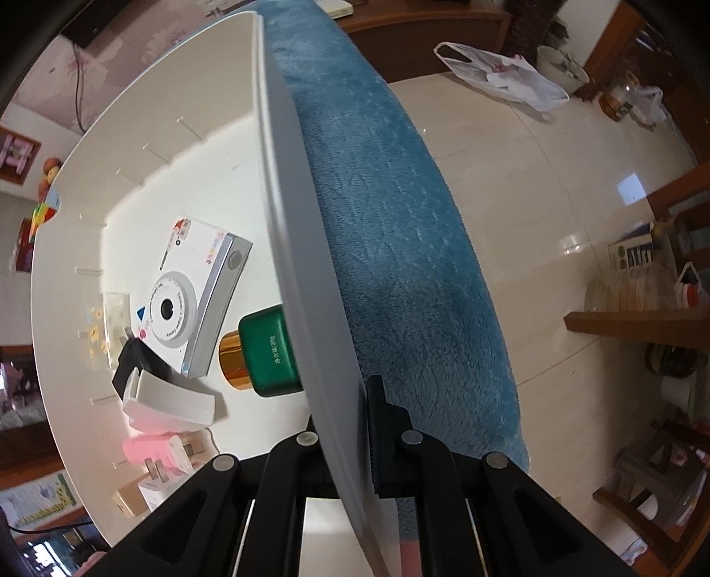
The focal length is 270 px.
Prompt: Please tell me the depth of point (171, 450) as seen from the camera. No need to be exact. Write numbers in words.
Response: Thirteen centimetres.

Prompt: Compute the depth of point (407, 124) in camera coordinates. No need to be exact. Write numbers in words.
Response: Thirteen centimetres.

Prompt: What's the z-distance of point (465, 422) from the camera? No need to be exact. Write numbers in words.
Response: Twelve centimetres.

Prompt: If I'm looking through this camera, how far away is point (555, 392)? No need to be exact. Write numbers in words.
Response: Seventy centimetres.

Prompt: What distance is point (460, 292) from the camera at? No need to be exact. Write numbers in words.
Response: Twelve centimetres.

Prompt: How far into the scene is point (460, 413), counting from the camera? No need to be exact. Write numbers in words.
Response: Twelve centimetres.

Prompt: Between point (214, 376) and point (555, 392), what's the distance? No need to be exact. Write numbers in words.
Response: Ninety-four centimetres.

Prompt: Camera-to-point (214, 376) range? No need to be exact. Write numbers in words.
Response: Fourteen centimetres.

